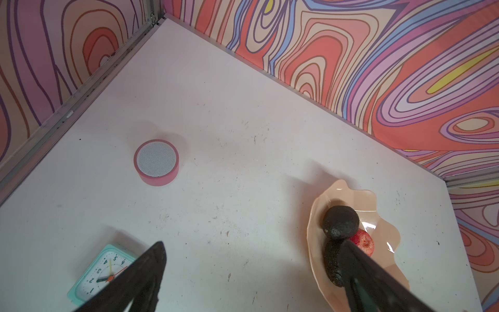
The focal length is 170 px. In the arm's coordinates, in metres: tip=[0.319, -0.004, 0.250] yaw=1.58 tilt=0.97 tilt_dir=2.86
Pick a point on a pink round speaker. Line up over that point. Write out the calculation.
Pink round speaker: pixel (156, 161)
Spot straight below the gripper: (193, 248)
Error right in the image ≈ -0.076 m
Error up in the image ≈ 0.112 m
Image right, in the arm's axes = (cos(yaw), sin(yaw)) = (cos(1.58), sin(1.58)) = (-0.009, 1.000)
Image up, in the arm's axes = (-sin(yaw), cos(yaw)) = (-1.000, -0.009)
Move = error right · image right + error up · image up = -0.076 · (-0.009, 1.000) + 0.112 · (-1.000, -0.009) = (-0.111, -0.077) m
Goal = tip + move = (0.319, -0.004) + (-0.111, -0.077) = (0.208, -0.081) m
Distance to move = √((-0.111)² + (-0.077)²) = 0.135 m
Lined up to begin with (within 0.02 m)? 0.135 ≥ 0.02, so no
